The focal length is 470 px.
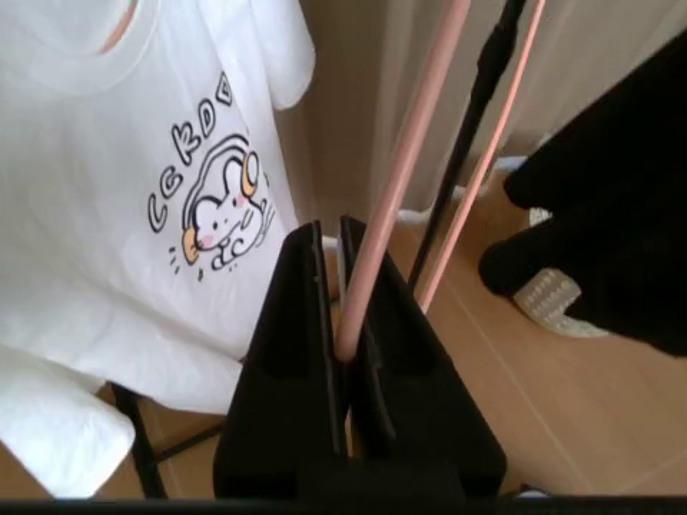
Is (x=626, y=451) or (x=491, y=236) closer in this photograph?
(x=626, y=451)

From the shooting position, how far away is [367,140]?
916mm

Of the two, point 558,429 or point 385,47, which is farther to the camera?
point 558,429

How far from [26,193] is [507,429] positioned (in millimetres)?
1115

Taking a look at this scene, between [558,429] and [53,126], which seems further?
[558,429]

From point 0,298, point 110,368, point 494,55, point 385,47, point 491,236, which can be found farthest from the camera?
point 491,236

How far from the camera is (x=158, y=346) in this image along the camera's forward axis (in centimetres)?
38.5

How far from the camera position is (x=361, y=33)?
684 mm

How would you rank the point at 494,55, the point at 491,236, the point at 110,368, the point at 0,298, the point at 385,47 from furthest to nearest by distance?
the point at 491,236
the point at 385,47
the point at 494,55
the point at 110,368
the point at 0,298

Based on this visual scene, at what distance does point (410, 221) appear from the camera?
136.2 centimetres

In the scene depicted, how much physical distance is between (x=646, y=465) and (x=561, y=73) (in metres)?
0.888

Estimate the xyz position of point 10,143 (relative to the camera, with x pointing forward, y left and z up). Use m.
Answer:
(0.226, 0.173, 0.059)

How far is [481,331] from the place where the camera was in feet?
3.999

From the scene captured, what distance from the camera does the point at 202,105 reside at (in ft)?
1.358

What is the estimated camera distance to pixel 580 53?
107.3 centimetres

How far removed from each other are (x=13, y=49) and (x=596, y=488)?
1257 millimetres

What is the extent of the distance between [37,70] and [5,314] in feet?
0.437

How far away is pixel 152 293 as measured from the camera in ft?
1.421

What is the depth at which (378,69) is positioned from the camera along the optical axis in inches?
29.50

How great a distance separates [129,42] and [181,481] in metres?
1.017

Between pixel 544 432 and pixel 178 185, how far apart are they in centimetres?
103.2

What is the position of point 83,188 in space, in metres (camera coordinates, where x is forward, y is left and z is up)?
(0.296, 0.173, 0.046)

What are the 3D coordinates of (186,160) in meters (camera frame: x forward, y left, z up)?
(0.415, 0.144, 0.088)
